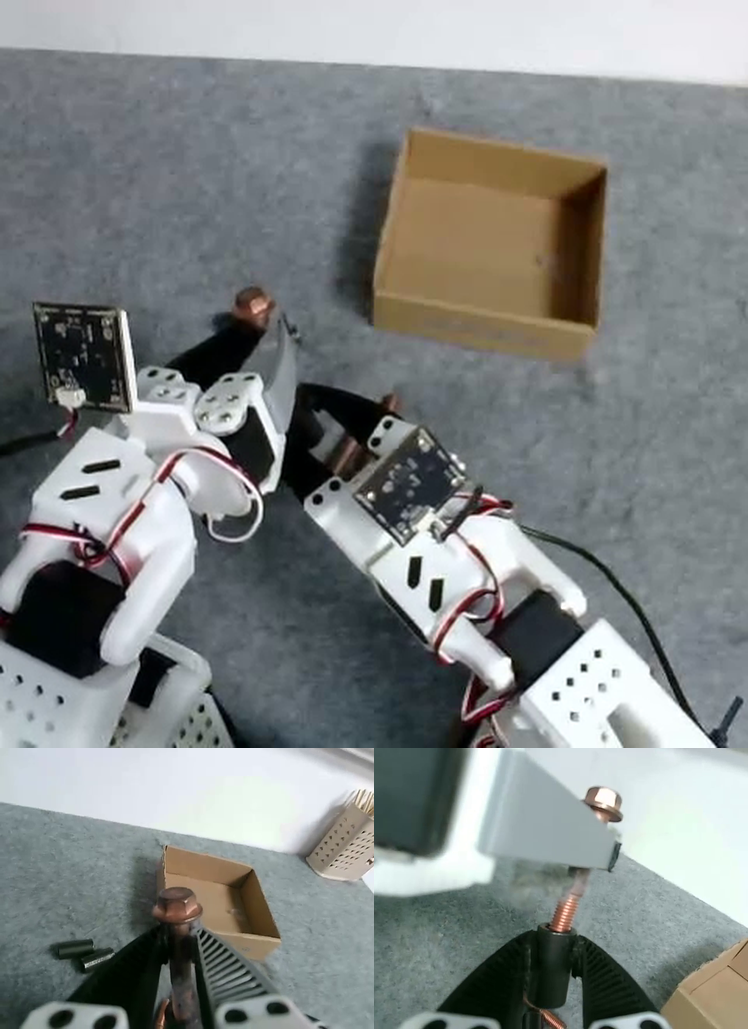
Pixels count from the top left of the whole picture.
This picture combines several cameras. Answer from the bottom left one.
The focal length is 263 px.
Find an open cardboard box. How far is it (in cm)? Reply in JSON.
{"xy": [217, 901], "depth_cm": 42.2}
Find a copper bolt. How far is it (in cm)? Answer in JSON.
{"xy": [176, 906], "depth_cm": 10.1}
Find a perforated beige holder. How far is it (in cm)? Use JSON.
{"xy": [345, 844], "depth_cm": 55.0}
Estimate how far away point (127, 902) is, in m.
0.358
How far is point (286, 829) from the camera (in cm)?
58.4
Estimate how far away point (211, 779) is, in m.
0.461
